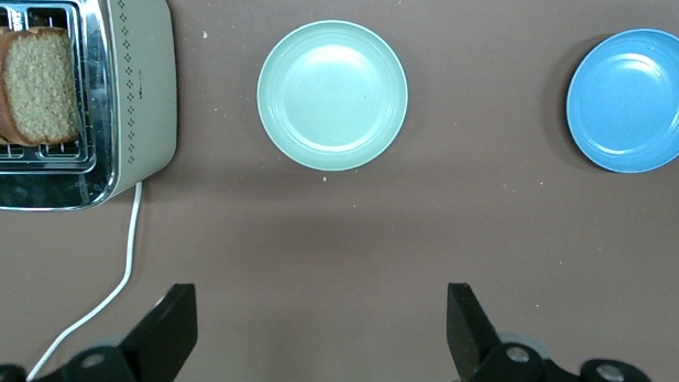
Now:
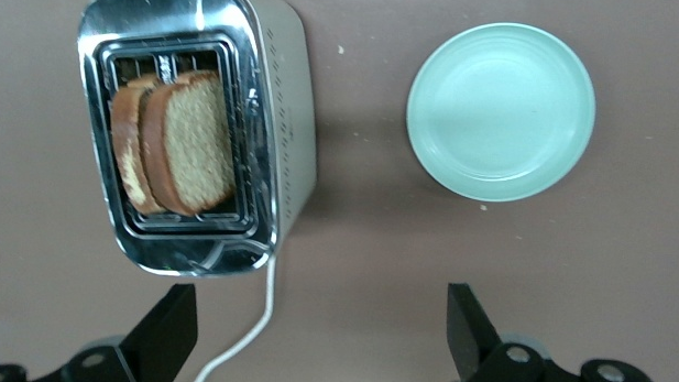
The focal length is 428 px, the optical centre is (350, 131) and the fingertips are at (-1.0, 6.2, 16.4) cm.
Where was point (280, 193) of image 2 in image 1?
[120, 138]
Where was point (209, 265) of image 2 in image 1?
[49, 201]
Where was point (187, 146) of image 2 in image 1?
[30, 86]
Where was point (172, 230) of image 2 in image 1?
[14, 166]
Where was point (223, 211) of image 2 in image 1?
[66, 152]
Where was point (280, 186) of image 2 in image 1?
[120, 132]
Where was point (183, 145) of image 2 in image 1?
[25, 83]
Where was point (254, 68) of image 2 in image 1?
[100, 28]
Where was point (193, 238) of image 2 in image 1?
[34, 174]
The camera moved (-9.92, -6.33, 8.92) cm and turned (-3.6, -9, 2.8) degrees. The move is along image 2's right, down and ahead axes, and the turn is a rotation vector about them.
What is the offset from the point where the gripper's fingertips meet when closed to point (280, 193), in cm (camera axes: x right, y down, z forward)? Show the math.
In image 1: (120, 138)
Lens distortion: small
With the camera's turn undone = (120, 138) rotated by (3.6, 9, -2.8) degrees = (200, 120)
Shift in x = 200 - 280 = -80 px
Pixels from centre = 200 - 350 = -150 px
Depth = (focal length × move right - pixels from centre × move ahead) / shift = (428 × (-9.92) - (-150) × 8.92) / (-80) = (-4245.76 - (-1338)) / (-80) = -2907.76 / (-80) = 36.3 cm
Right of the camera = (x - centre x) × depth / focal length = (280 - 350) × 36.3 / 428 = -5.9 cm
Down from the camera = (y - centre y) × depth / focal length = (193 - 131) × 36.3 / 428 = 5.3 cm
Offset = (right, down, depth) - fingertips = (-5.9, 5.3, 36.3) - (-1.0, 6.2, 16.4) = (-4.9, -0.9, 19.9) cm
If I closed now, would that point be between the fingertips? no
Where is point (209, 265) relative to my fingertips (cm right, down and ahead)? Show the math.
In image 1: (49, 201)
Lens distortion: small
With the camera's turn undone = (49, 201) rotated by (3.6, 9, -2.8) degrees = (145, 180)
Shift in y = 180 - 265 = -85 px
Pixels from centre = 180 - 131 = 49 px
Depth = (focal length × move down - pixels from centre × move ahead) / shift = (428 × (-6.33) - 49 × 8.92) / (-85) = (-2709.24 - 437.08) / (-85) = -3146.32 / (-85) = 37.0 cm
Right of the camera ≈ -12.3 cm
Down from the camera ≈ 11.8 cm
Offset = (right, down, depth) - fingertips = (-12.3, 11.8, 37.0) - (-1.0, 6.2, 16.4) = (-11.3, 5.6, 20.6) cm
If I closed now, would that point be between the fingertips? no
